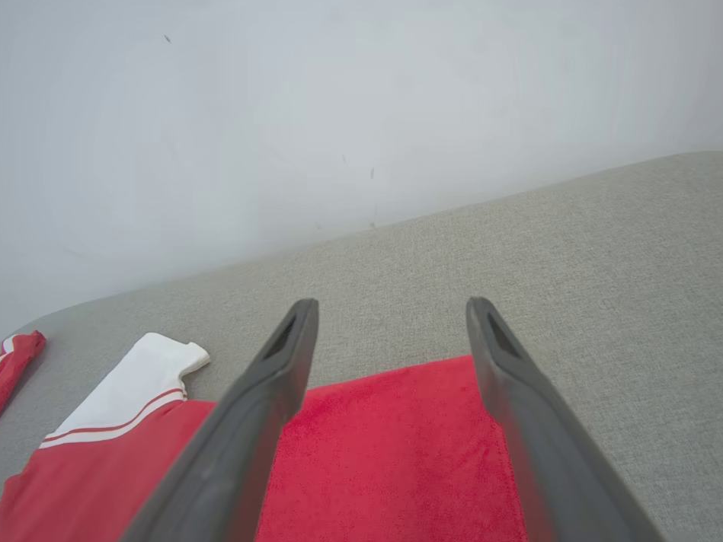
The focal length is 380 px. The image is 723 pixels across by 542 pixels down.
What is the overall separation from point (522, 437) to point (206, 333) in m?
0.38

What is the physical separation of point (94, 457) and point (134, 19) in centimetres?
47.8

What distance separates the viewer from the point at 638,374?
0.21 meters

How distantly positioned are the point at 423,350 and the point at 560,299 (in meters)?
0.11

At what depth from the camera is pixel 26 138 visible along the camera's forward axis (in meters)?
0.58

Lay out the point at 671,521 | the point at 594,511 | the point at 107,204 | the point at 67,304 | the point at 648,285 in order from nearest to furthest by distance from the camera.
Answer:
the point at 594,511 → the point at 671,521 → the point at 648,285 → the point at 107,204 → the point at 67,304

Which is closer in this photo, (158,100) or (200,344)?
(200,344)

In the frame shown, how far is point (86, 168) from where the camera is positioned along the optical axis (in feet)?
1.97

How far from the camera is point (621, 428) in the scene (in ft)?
0.65

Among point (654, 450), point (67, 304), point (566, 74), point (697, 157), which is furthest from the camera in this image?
point (67, 304)

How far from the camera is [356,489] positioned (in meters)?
0.23

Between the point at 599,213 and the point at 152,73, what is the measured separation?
561 mm

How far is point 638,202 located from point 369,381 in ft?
1.01

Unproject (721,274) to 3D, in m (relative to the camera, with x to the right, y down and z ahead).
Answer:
(0.268, 0.003, 0.245)

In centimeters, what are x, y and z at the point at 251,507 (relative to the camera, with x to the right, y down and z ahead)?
(-1.9, 4.2, 6.9)

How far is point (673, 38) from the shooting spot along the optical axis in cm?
41.3

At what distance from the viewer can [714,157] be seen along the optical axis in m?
0.36

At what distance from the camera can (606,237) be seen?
0.31 m

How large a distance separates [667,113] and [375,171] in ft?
1.40

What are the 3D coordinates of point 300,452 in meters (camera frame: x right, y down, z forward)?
(-0.040, 0.121, 0.254)

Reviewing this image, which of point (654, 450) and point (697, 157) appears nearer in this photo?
point (654, 450)

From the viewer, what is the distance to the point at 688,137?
491 millimetres
